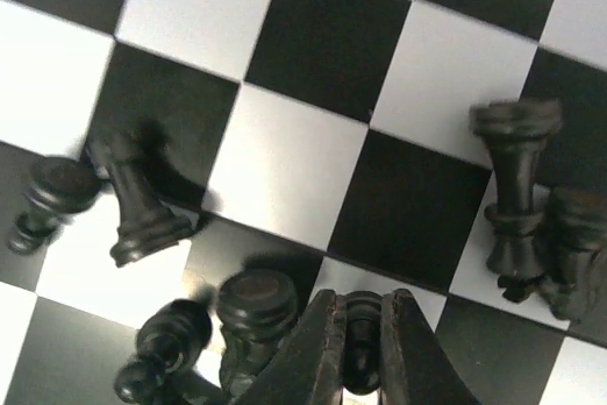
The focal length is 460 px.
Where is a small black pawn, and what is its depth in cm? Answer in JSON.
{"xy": [64, 187], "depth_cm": 9.6}
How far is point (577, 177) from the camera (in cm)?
11.0
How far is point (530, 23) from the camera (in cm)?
10.7
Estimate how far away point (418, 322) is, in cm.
7.4
